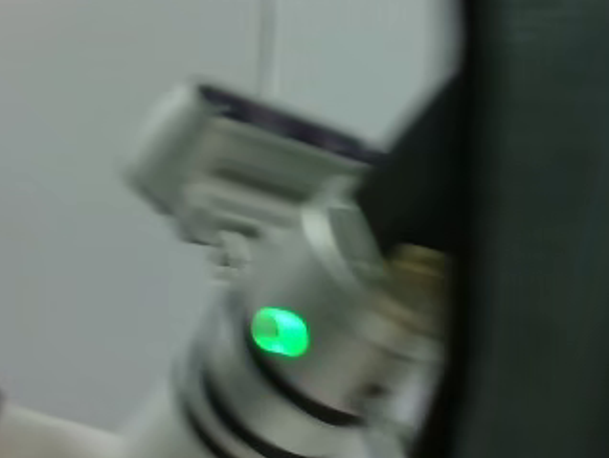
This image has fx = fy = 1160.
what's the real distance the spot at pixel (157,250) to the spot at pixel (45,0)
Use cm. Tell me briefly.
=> Best guess: 17.2 cm.
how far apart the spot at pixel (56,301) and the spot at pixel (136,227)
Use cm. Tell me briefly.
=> Looks like 6.9 cm.
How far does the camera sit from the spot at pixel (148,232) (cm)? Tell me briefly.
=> That's 74.6 cm.
